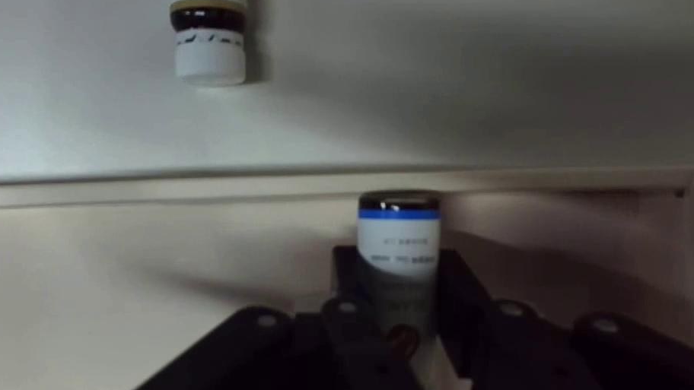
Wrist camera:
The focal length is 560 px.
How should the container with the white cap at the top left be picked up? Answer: Grip it gently around its sides.
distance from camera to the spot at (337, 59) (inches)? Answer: 7.3
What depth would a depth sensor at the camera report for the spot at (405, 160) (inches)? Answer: 7.4
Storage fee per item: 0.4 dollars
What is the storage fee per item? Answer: The storage fee is 0.4 dollars per item.
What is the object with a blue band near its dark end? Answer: a small bottle
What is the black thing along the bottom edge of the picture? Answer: a robot gripper
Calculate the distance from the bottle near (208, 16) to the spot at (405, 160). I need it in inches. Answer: 3.0
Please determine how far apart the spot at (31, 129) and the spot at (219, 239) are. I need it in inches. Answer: 2.8
